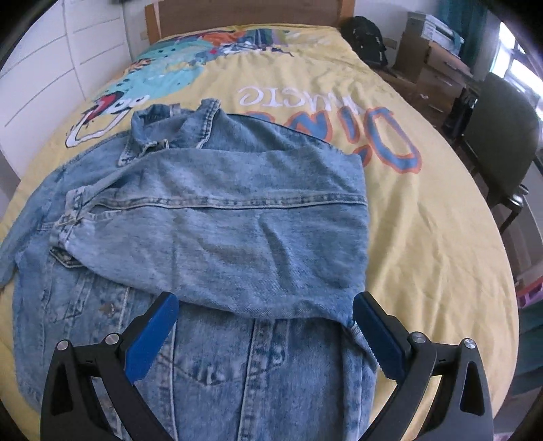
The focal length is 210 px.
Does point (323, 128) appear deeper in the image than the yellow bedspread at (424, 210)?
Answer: yes
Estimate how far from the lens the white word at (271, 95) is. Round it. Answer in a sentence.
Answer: The distance between the lens and the white word at (271, 95) is 37cm.
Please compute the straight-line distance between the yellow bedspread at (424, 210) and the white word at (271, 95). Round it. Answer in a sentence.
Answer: As the crow flies, the yellow bedspread at (424, 210) to the white word at (271, 95) is 36cm.
